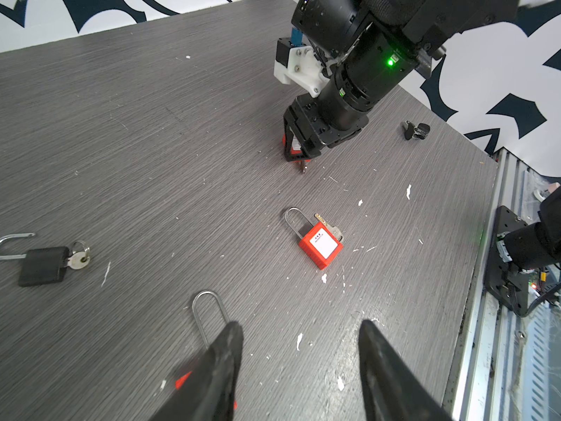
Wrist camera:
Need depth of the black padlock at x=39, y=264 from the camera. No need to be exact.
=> about 24 cm
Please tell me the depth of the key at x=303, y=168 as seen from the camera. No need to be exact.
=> about 37 cm
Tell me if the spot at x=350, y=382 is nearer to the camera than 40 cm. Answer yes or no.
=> yes
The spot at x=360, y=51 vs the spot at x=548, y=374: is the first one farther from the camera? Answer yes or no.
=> no
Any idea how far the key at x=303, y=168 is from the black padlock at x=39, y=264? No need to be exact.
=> about 31 cm
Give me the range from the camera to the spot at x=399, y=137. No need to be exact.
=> about 48 cm
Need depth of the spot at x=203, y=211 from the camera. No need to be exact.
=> about 31 cm
